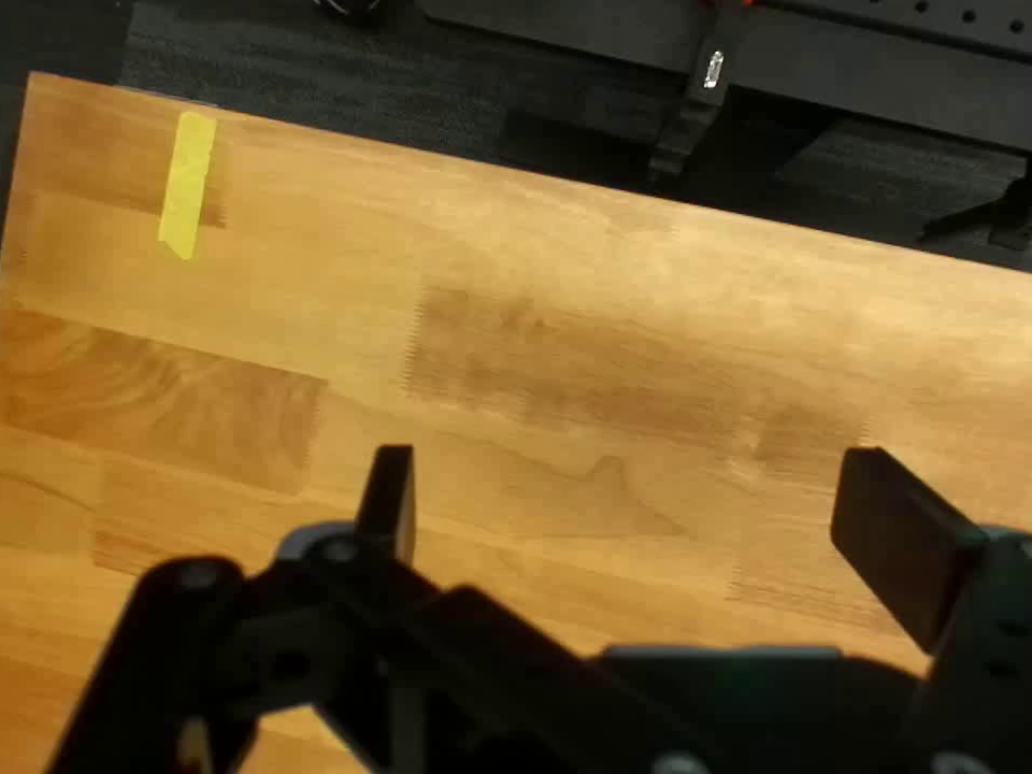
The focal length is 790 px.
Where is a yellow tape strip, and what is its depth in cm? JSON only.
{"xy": [186, 186], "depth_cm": 48.7}
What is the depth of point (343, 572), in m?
0.110
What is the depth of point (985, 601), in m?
0.097
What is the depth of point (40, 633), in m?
0.520
